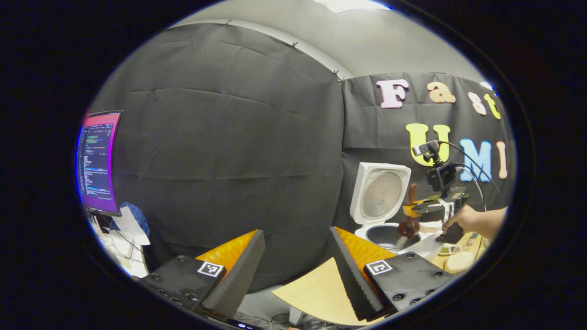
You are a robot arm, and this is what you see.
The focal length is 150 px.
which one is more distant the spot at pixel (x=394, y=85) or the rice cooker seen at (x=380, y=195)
The spot at pixel (x=394, y=85).

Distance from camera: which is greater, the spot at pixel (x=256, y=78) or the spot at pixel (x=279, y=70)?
The spot at pixel (x=279, y=70).

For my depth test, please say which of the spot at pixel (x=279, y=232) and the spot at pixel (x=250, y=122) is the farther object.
The spot at pixel (x=279, y=232).

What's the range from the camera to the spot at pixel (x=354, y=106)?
114cm.

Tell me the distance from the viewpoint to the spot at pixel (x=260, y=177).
70cm.

